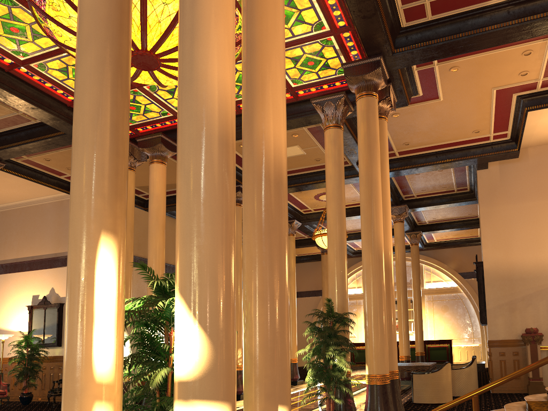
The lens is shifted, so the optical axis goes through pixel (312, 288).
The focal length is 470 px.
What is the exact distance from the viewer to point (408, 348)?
1508 centimetres

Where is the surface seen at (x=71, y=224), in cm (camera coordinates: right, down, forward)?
(-152, -40, 295)

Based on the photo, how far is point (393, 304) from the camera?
790 cm

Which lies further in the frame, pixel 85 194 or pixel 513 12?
pixel 513 12

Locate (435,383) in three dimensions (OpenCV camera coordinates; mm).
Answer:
(2752, 2086, 10156)

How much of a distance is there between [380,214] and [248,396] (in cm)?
467

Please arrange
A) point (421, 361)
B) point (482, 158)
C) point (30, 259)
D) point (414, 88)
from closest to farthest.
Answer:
1. point (414, 88)
2. point (482, 158)
3. point (30, 259)
4. point (421, 361)

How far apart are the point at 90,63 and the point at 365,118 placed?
513 cm

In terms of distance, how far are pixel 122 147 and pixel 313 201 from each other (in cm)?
1291

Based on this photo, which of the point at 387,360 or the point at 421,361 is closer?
the point at 387,360

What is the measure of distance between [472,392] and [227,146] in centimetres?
357

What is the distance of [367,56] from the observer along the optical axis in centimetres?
736

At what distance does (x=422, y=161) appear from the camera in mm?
12124

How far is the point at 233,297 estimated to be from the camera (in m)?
2.69

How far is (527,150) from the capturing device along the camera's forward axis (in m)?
12.2

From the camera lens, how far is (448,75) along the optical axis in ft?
27.9

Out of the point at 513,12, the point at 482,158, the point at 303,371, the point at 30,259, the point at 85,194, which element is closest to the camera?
the point at 85,194

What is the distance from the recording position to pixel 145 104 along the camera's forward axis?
29.9 feet

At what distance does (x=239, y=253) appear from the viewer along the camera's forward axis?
12944mm

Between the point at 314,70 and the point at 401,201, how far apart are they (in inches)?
329

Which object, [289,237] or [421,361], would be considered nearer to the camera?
[289,237]

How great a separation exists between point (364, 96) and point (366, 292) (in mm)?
3177

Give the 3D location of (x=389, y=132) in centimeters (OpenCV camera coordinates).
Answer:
(179, -360, 1078)
